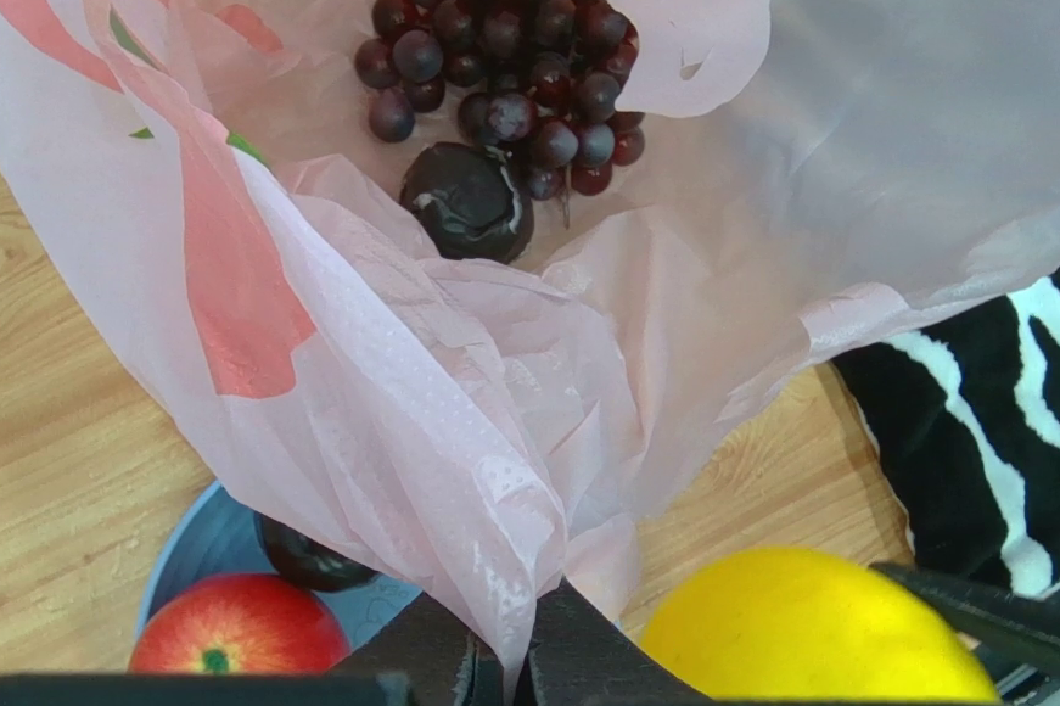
gripper aperture needed for the dark plum, in centimetres?

Approx. 5.7 cm

